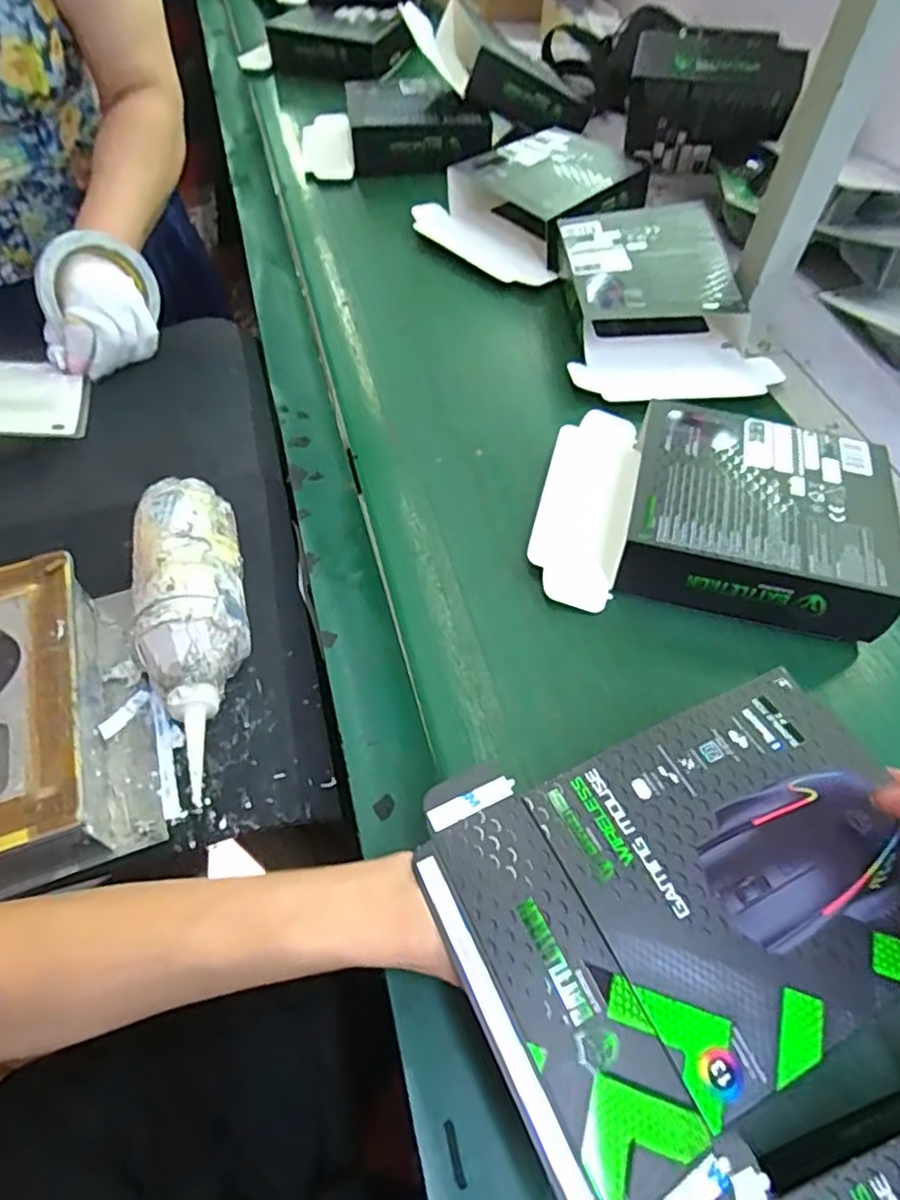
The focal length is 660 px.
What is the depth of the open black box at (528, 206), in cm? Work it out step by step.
Edges: (413, 226), (648, 169)
Real span ≈ 28.9 cm
Apparent span = √((648 - 413)² + (226 - 169)²) = 242 px
Distance = focal length · real span / apparent span = 660 · 28.9 / 242 = 78.8 cm
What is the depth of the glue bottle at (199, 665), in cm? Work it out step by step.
Edges: (195, 478), (195, 809)
Real span ≈ 22.9 cm
Apparent span = 809 - 478 = 331 px
Distance = focal length · real span / apparent span = 660 · 22.9 / 331 = 45.7 cm
